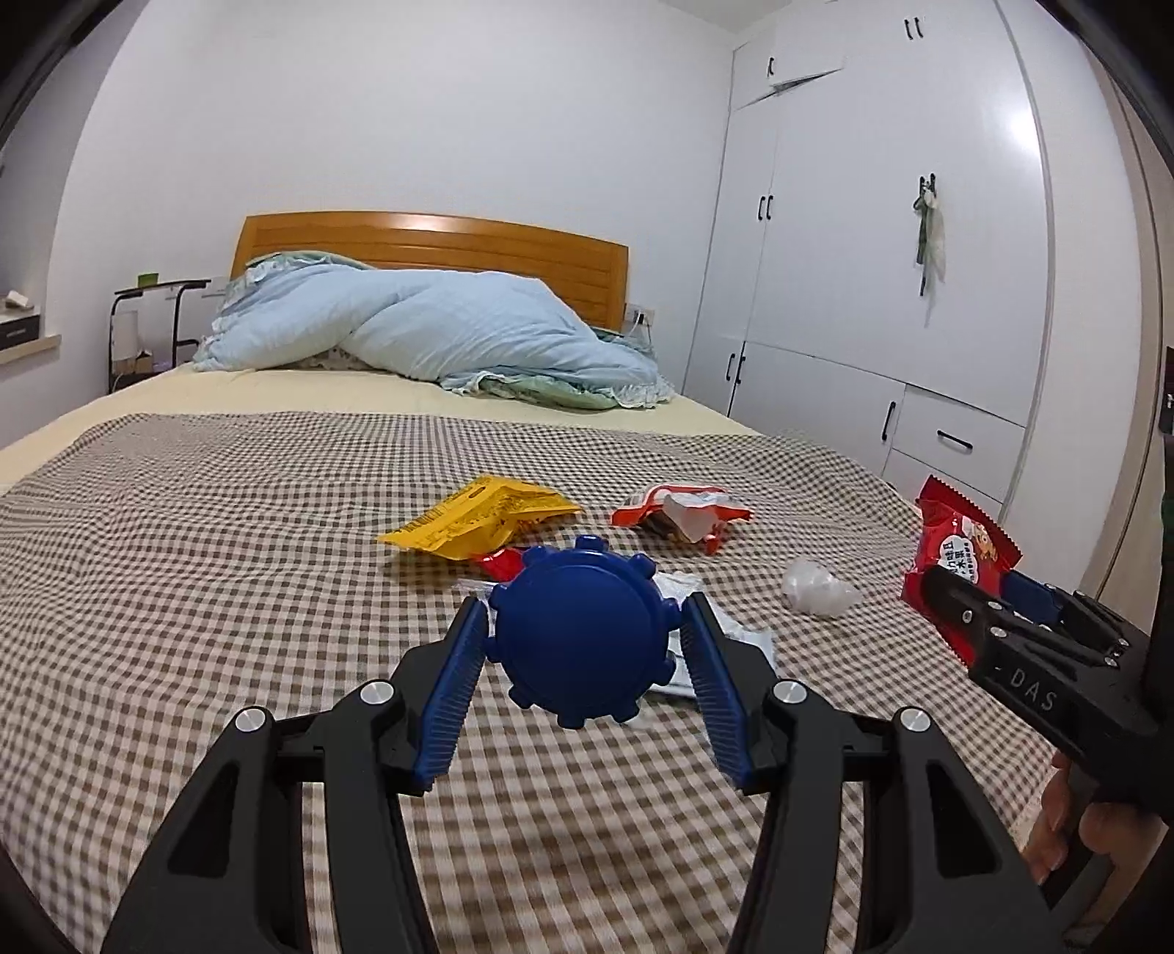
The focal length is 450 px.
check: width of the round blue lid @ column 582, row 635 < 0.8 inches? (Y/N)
N

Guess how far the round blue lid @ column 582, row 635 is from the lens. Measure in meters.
~0.109 meters

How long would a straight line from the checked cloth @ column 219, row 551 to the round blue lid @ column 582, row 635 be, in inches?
~13.5 inches

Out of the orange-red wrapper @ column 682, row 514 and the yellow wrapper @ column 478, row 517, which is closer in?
the yellow wrapper

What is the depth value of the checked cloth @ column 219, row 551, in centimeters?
~28.1 centimeters

